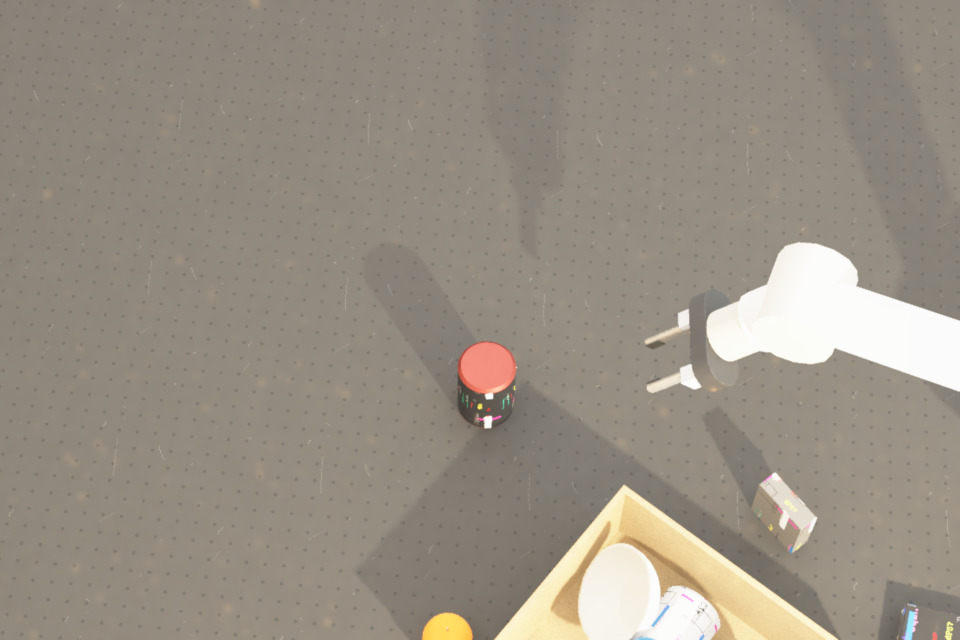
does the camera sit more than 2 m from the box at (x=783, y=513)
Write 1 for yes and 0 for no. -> 1
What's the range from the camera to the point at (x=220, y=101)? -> Around 2.83 m
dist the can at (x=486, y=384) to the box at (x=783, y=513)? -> Around 0.40 m
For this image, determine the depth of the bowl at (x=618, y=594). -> Around 2.44 m
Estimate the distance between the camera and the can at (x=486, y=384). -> Around 2.50 m
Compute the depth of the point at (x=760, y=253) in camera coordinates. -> Around 2.73 m
